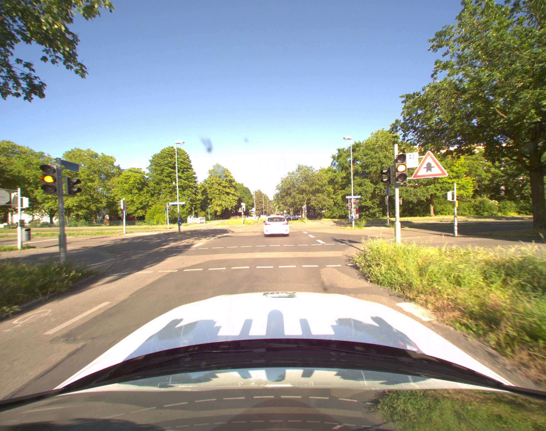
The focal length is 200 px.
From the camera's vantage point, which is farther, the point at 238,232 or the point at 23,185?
the point at 23,185

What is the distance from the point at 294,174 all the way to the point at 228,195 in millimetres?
33834

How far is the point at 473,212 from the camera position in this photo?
43.0 meters

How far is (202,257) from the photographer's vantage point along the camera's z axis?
7.71 m

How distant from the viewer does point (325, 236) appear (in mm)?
14095

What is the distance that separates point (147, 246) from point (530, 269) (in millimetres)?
13857

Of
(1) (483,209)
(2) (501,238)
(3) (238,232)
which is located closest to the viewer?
(2) (501,238)

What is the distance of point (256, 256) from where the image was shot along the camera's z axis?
7.52 meters

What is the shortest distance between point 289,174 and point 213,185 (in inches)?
1280

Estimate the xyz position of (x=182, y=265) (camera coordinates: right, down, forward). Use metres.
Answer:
(-3.01, 1.63, 6.53)

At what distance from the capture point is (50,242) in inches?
590

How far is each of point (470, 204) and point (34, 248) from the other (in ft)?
211

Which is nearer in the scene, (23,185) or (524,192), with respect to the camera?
(23,185)

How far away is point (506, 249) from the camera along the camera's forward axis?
15.4ft

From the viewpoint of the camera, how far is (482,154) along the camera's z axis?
50.0 ft

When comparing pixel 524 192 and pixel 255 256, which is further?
pixel 524 192

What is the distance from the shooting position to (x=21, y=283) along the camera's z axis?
14.4ft

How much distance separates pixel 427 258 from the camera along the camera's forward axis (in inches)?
169

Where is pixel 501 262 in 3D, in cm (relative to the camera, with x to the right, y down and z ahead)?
(426, 90, 388)

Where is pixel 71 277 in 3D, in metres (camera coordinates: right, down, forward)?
(-4.66, 1.42, 4.64)

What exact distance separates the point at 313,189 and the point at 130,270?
35606 mm

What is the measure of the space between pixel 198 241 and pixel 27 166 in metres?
40.5

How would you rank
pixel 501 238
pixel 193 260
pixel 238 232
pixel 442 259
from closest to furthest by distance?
pixel 442 259, pixel 193 260, pixel 501 238, pixel 238 232
